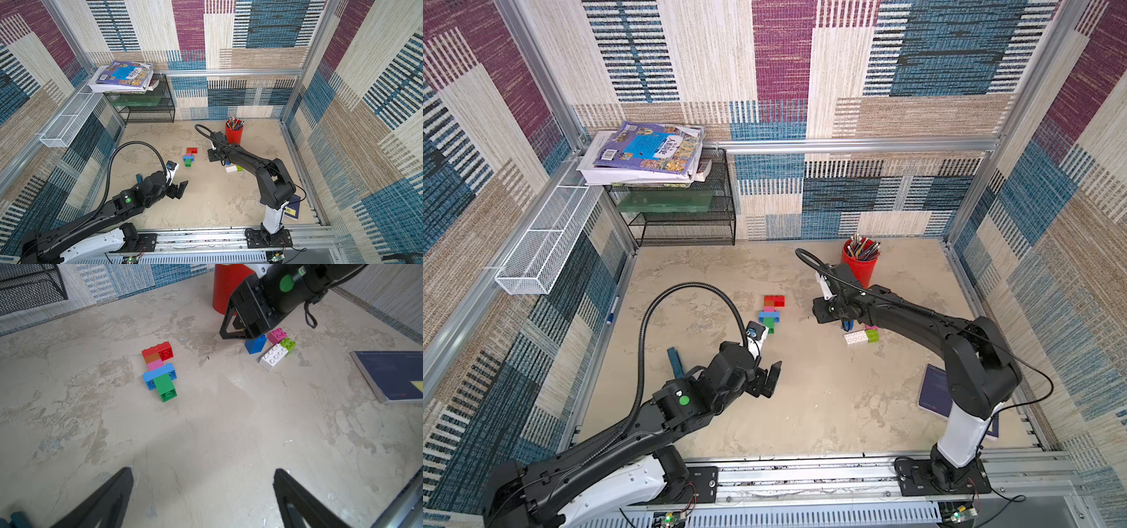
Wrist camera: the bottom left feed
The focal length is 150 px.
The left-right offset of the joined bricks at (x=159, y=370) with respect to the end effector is 90 mm to the left.
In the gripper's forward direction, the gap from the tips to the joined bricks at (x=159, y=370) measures 222 mm.
